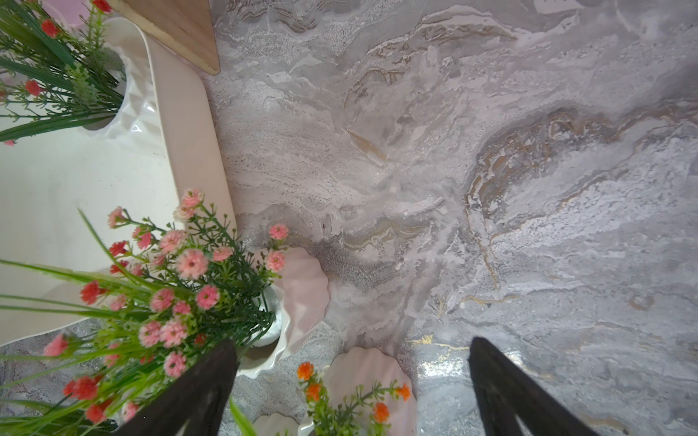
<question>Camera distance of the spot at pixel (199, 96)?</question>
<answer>About 11 inches.</answer>
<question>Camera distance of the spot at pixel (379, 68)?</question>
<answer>About 10 inches.</answer>
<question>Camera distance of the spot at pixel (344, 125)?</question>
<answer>About 10 inches.</answer>
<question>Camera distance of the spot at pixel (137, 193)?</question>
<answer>About 13 inches.</answer>
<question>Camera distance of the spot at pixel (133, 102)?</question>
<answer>About 9 inches.</answer>
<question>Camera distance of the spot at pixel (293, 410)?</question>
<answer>About 10 inches.</answer>
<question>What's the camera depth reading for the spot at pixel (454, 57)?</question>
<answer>About 9 inches.</answer>
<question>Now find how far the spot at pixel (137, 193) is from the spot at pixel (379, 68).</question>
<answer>About 13 inches.</answer>
